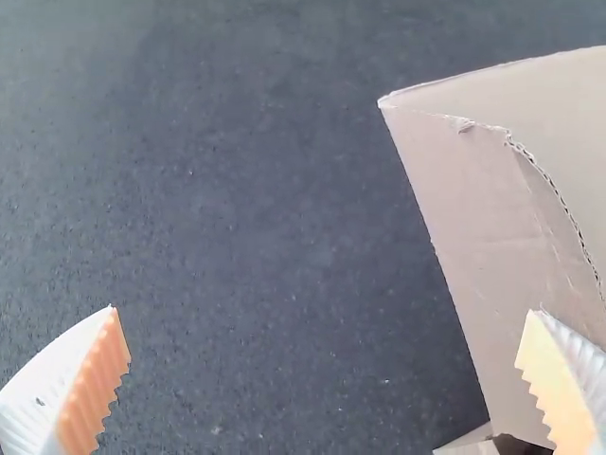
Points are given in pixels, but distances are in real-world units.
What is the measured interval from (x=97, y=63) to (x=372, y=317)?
0.988 feet

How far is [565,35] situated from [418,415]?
359 mm

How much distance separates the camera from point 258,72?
1.198 ft

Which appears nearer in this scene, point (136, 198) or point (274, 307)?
point (274, 307)

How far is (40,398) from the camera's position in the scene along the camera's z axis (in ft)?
0.29

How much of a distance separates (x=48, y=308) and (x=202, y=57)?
0.721 ft

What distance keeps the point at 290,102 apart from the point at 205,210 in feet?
0.32

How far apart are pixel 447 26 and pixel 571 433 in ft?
1.24

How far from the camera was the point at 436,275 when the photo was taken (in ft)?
0.97

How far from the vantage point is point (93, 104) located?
0.35m

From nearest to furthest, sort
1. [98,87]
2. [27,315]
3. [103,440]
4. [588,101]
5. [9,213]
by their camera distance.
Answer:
[588,101], [103,440], [27,315], [9,213], [98,87]

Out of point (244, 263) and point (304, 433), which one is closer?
point (304, 433)

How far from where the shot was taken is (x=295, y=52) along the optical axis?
14.76 inches

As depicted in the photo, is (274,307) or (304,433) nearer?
(304,433)

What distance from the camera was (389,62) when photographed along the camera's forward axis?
37.2 centimetres

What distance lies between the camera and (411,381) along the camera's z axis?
10.54 inches

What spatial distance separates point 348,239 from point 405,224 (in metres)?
0.04

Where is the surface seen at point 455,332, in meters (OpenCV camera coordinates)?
(0.072, 0.053, 0.281)

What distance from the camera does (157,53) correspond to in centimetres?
37.7

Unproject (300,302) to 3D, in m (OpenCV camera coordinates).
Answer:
(-0.014, 0.036, 0.287)

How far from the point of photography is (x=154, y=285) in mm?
290

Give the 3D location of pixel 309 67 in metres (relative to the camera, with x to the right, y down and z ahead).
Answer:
(-0.013, -0.124, 0.368)

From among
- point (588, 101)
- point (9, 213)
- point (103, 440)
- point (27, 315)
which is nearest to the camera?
point (588, 101)
